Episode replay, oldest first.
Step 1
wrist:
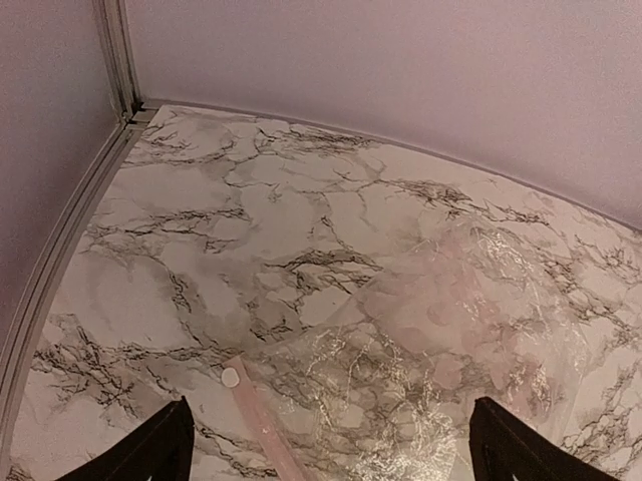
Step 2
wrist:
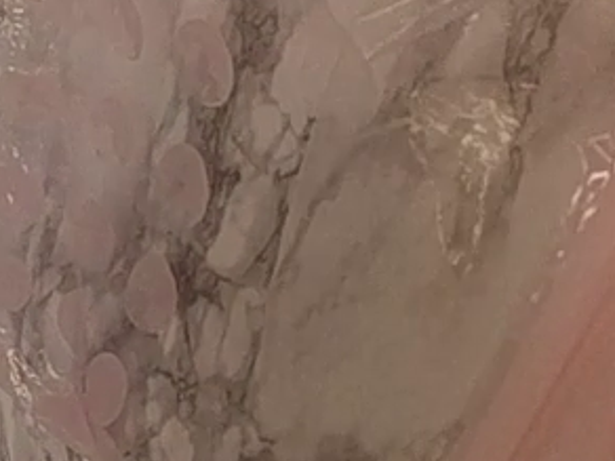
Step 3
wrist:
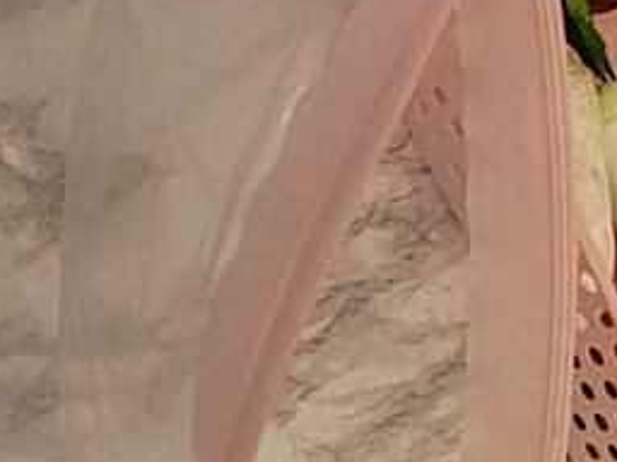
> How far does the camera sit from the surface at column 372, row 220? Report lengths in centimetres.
34.1
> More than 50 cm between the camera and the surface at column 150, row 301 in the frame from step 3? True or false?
false
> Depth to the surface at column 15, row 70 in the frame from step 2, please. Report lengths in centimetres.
34.8
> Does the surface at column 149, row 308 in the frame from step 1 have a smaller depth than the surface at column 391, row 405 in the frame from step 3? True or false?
true
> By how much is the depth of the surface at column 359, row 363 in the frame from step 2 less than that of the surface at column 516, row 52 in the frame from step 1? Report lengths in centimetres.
13.4
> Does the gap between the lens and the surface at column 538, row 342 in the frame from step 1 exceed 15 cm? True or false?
true
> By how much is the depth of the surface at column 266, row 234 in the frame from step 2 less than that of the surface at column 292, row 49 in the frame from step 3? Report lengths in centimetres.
12.9
